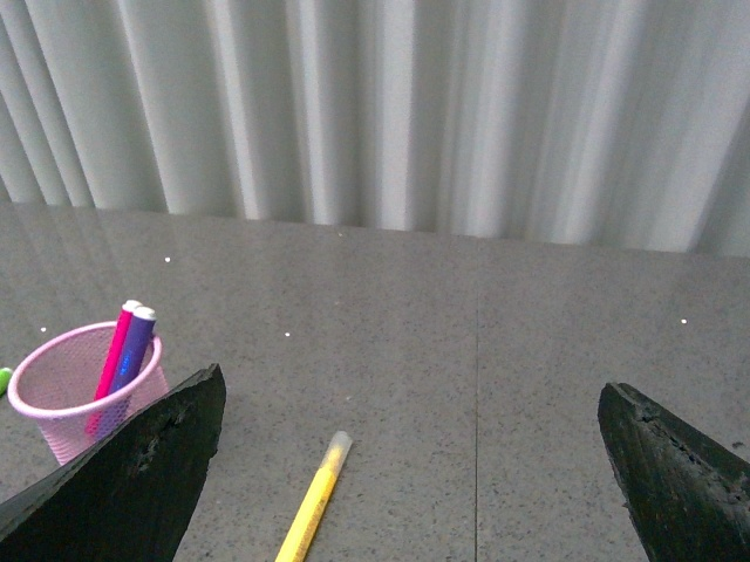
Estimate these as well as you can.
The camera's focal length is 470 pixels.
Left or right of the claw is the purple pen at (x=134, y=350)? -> left
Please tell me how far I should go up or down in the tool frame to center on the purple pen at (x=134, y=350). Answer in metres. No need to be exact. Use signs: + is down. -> 0.12
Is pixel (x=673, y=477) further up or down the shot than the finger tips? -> down
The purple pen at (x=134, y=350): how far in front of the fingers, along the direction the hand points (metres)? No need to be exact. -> 0.16
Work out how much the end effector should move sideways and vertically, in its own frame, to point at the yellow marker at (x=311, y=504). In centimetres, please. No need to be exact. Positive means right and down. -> -5, 21
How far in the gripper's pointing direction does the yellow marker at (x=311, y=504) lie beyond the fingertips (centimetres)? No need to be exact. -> 12
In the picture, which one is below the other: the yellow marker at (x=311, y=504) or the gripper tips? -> the yellow marker at (x=311, y=504)
